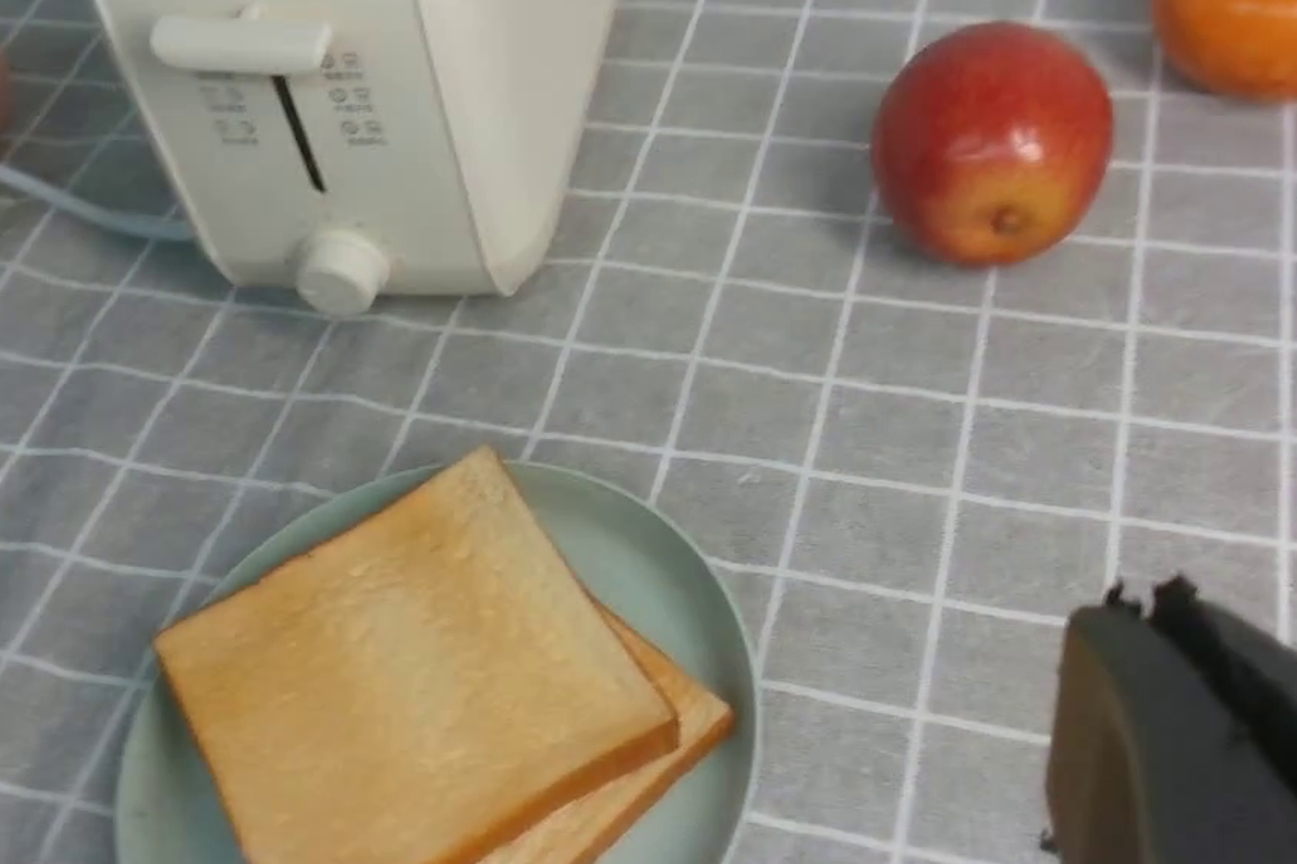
[request] To approach the apple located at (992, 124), should a gripper at the image's centre head right or left in the picture?
[reply] Right.
[request] Turning the picture 90 degrees clockwise into portrait, which half would hold the apple, the top or bottom?
[reply] Bottom.
